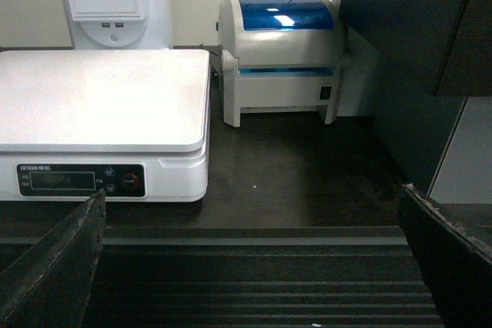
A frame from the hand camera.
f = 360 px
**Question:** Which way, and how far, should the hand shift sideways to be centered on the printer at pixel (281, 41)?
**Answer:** right 8 cm

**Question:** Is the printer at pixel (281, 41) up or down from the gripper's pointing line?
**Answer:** down

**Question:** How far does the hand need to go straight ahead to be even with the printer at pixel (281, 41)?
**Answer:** 40 cm

